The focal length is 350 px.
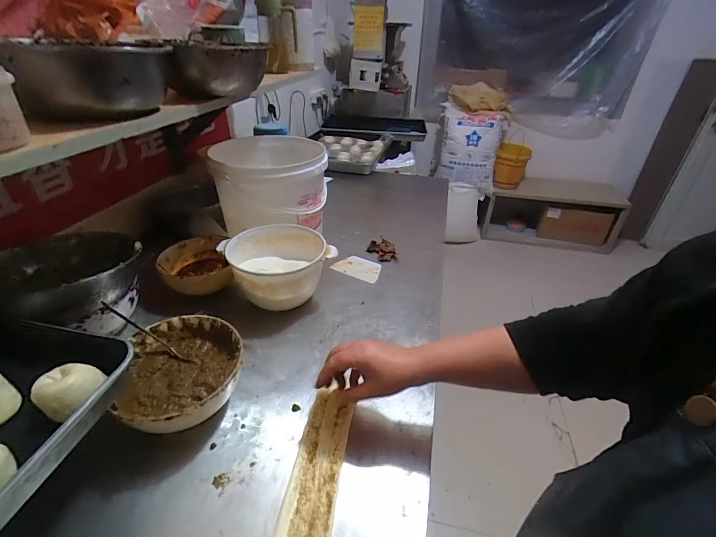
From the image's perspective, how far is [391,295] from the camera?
0.764 meters

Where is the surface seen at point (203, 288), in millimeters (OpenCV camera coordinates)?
(-301, 38, 694)

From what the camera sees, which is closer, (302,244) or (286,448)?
(286,448)

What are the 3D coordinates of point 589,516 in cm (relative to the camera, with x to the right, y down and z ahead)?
(14.5, 15.5, 22.2)

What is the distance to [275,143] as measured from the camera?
0.949 metres

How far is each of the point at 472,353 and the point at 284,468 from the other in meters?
0.277

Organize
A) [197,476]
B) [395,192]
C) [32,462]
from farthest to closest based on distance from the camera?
[395,192] > [197,476] > [32,462]

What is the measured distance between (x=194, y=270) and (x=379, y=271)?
407 millimetres

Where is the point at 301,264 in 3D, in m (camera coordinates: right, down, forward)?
(-0.117, -0.009, 0.736)

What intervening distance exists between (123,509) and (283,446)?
181 mm

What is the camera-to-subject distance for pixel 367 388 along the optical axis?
44.6 cm

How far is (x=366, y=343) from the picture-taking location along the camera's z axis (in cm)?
46.7

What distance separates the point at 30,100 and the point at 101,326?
333 mm

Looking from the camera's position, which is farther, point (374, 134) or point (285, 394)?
point (374, 134)

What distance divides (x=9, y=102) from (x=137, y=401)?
35.9 cm

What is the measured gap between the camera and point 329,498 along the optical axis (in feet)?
1.377

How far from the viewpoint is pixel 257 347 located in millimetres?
614

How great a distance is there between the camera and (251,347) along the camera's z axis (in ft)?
2.012

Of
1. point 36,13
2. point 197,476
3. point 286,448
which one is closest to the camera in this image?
point 197,476

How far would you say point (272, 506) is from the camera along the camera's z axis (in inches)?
16.14

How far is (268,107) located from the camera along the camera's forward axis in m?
1.498

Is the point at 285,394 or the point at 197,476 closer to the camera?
the point at 197,476

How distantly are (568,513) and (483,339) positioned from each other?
21.9 cm
